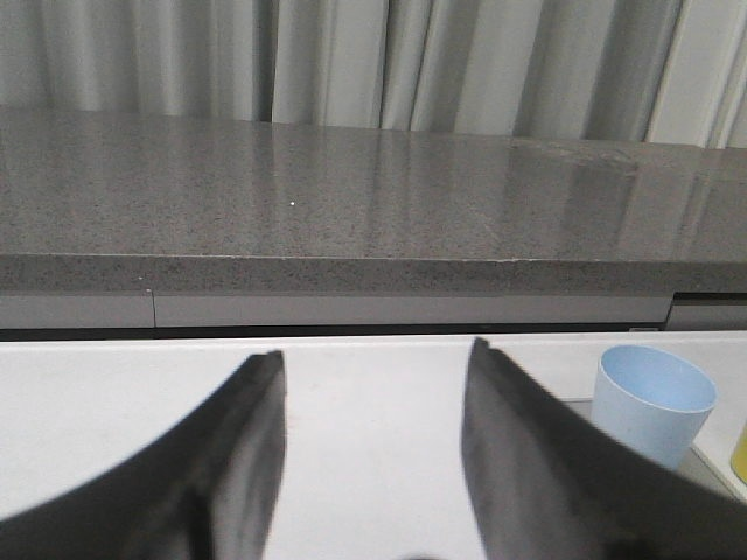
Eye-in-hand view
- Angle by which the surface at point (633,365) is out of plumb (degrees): 22
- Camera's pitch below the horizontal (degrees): 28
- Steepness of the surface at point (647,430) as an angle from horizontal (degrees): 80
